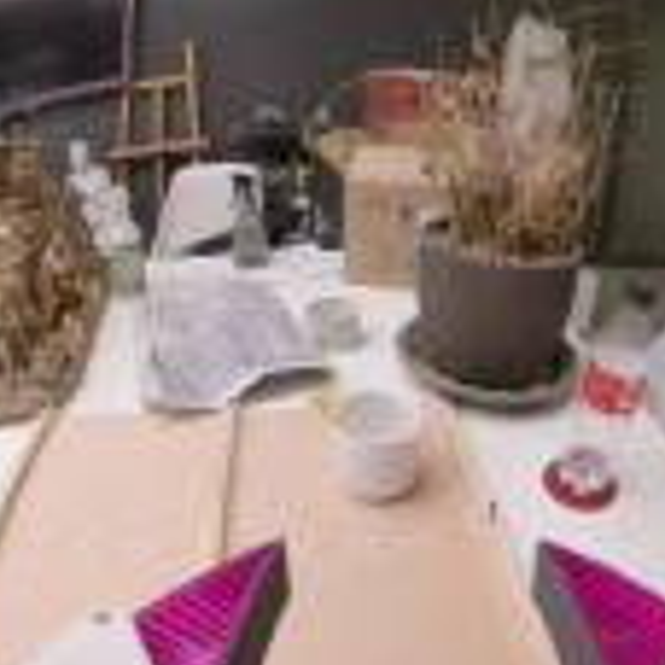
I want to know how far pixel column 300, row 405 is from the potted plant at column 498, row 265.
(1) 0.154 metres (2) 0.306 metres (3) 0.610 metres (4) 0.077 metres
2
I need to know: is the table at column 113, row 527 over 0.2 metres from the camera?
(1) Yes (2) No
1
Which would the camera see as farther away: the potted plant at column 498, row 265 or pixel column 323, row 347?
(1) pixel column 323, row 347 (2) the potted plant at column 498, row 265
1
